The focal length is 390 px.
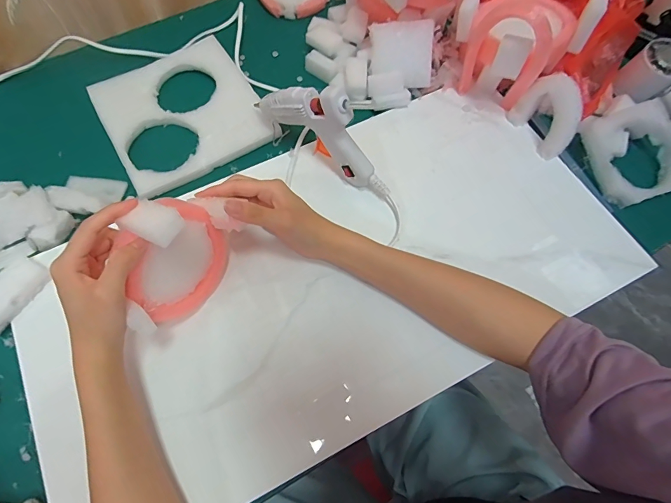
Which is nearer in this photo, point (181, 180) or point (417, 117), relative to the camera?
point (181, 180)

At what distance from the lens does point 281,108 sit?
39.8 centimetres

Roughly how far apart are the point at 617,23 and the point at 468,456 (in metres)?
0.541

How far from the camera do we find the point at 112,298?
0.270 m

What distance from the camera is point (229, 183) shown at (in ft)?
1.158

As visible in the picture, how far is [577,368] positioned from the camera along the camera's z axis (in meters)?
0.299

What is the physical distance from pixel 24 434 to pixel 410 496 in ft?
1.440

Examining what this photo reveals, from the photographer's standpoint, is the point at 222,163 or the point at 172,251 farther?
the point at 222,163

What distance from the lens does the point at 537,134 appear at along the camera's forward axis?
47.2cm

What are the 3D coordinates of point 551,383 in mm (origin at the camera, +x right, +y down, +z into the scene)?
(168, 104, 318)

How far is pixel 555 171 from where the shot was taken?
45.7 centimetres

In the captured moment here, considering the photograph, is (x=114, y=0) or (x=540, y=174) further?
(x=114, y=0)

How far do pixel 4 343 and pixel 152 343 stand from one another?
0.473 feet

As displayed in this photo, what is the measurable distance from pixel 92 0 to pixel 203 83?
28.4 centimetres

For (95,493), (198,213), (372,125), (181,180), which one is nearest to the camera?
(95,493)

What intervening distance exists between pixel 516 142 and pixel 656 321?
106.3cm

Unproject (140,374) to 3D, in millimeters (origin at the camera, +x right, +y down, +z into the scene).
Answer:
(-177, 111, 343)

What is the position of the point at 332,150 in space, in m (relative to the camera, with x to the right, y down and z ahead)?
(-0.004, -0.104, 0.403)

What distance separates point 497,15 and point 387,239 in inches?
9.65

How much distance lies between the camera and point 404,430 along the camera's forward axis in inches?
21.40

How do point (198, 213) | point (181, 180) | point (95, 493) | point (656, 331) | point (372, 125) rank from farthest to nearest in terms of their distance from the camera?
1. point (656, 331)
2. point (372, 125)
3. point (181, 180)
4. point (198, 213)
5. point (95, 493)

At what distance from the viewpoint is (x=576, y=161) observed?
46.9cm

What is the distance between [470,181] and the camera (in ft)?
1.482
